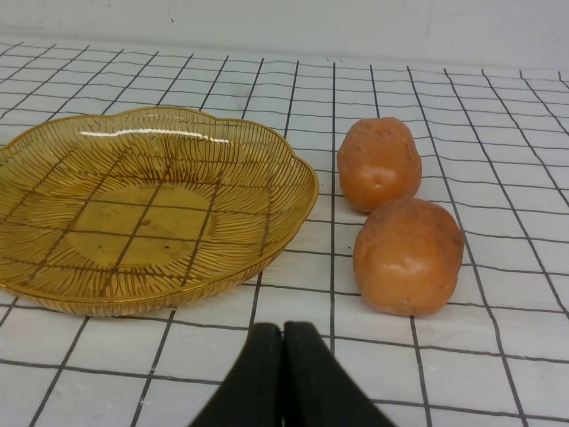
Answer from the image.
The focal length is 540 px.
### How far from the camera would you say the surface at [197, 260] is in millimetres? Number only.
367

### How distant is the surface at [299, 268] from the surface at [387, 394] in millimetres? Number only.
111

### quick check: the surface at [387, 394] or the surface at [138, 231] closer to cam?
surface at [387, 394]

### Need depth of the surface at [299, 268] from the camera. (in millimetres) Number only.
370

